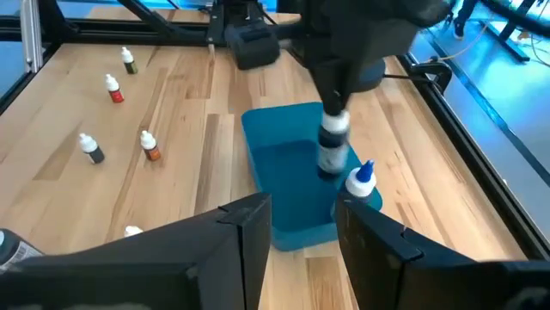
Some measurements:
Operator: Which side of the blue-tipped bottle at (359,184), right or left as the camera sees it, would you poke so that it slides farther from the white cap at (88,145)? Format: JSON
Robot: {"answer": "left"}
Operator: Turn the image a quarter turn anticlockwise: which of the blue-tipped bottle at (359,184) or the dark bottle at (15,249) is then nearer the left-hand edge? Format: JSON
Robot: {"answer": "the blue-tipped bottle"}
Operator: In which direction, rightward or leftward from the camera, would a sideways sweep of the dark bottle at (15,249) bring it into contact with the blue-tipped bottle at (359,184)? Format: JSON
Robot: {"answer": "rightward"}
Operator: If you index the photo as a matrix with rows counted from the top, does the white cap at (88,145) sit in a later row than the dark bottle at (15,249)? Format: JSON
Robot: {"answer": "no"}
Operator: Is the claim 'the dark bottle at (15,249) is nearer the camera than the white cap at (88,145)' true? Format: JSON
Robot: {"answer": "yes"}
